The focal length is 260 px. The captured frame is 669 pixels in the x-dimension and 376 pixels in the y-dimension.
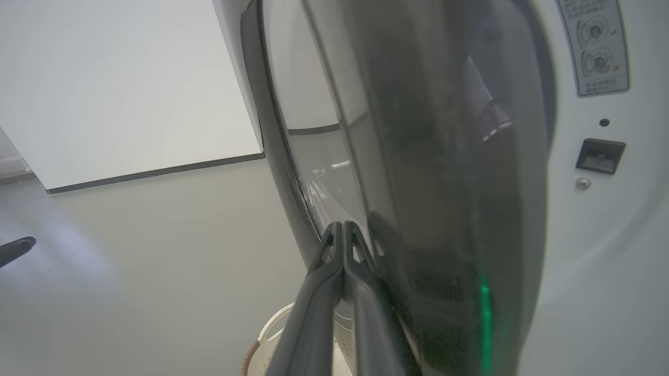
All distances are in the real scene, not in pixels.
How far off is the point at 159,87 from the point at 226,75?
0.372m

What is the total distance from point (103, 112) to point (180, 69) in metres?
0.558

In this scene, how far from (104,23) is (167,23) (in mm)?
323

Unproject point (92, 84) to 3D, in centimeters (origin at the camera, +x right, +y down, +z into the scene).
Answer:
(-129.6, -53.9, 132.4)

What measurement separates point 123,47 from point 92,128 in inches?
20.81

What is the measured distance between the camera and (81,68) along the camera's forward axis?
1273 mm

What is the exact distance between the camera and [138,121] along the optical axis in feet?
4.665

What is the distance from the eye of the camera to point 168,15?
46.24 inches

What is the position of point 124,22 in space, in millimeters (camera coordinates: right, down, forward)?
(-1007, -784, 1183)

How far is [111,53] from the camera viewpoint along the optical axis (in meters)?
1.251

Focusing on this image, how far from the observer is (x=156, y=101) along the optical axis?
1.365 metres

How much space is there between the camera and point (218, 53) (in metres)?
1.253

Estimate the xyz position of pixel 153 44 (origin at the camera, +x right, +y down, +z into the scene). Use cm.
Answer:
(-88.5, -69.3, 123.2)

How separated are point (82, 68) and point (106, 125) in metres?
0.311

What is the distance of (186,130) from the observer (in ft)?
4.719

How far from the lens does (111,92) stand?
1346 mm

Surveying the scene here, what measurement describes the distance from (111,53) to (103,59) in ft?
0.215

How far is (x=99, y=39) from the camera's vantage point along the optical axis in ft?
3.995
